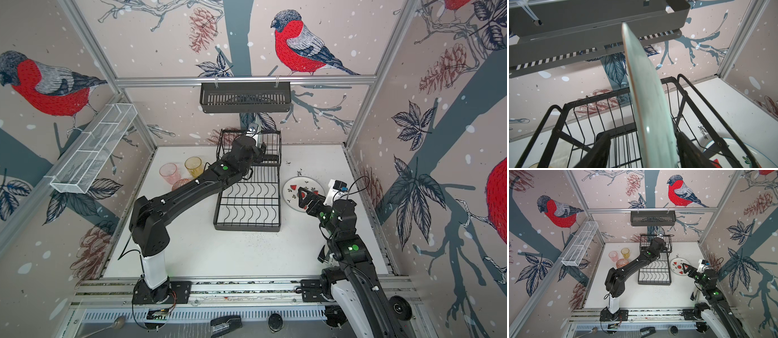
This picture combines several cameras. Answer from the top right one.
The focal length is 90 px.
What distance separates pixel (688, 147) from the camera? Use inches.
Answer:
Approximately 2.7 inches
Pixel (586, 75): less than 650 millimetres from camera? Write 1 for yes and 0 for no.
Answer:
1
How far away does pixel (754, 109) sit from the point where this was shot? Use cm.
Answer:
Approximately 40.6 centimetres
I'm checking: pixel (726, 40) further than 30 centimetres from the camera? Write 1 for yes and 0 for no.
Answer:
1
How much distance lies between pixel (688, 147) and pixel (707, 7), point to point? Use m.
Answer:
Approximately 0.478 metres
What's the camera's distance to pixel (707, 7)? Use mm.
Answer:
Approximately 360 millimetres
